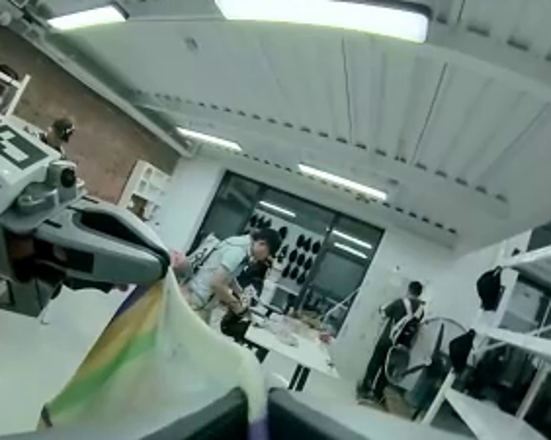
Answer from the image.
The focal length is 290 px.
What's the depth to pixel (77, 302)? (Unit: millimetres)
2656 millimetres.

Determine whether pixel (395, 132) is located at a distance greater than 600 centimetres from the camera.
Nope.

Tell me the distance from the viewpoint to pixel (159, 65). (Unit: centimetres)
326.5 centimetres.

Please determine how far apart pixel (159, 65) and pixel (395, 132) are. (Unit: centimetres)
280.6 centimetres.

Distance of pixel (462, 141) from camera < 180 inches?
Yep.

